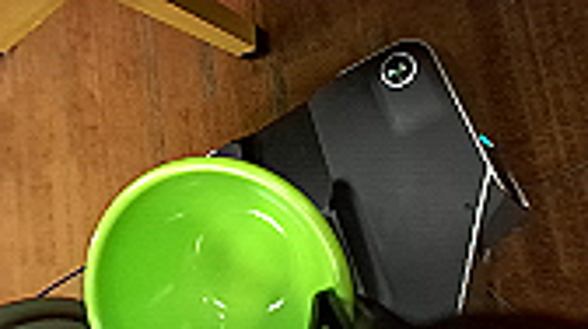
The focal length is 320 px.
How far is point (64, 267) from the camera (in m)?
1.641
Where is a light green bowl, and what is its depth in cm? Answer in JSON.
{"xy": [211, 257], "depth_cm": 16.6}
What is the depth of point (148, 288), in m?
0.154
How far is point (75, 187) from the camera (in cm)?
159.8
